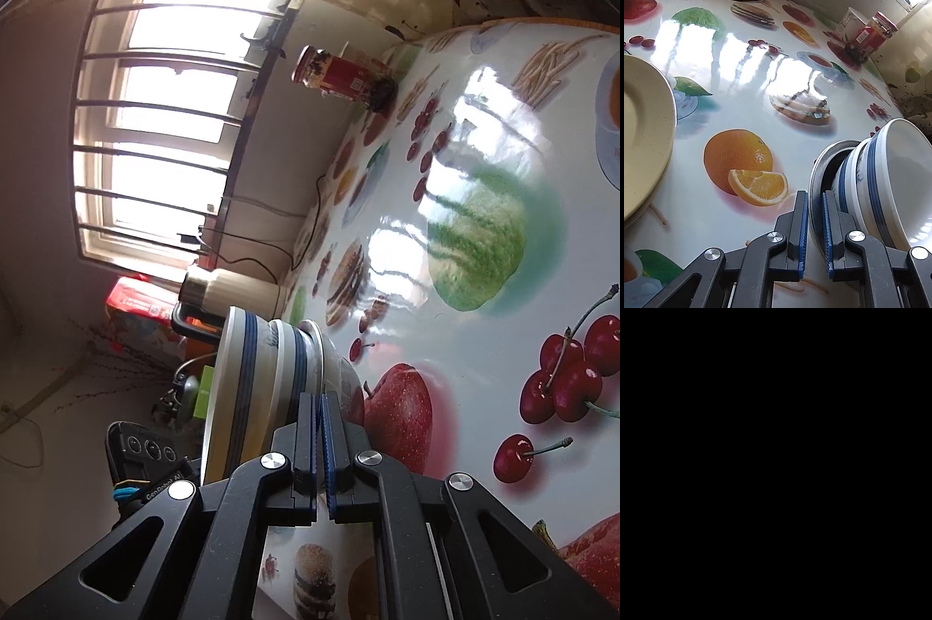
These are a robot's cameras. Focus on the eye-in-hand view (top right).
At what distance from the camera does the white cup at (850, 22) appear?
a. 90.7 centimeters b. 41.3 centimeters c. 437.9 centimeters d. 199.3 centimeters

b.

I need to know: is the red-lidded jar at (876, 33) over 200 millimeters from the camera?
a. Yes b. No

a.

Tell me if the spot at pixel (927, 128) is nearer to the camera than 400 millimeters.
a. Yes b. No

b.

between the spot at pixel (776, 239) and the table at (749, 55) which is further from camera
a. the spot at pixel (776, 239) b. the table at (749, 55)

b.

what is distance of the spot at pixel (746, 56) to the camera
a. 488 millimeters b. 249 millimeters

b.

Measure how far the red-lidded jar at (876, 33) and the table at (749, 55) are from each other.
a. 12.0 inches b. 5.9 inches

a.

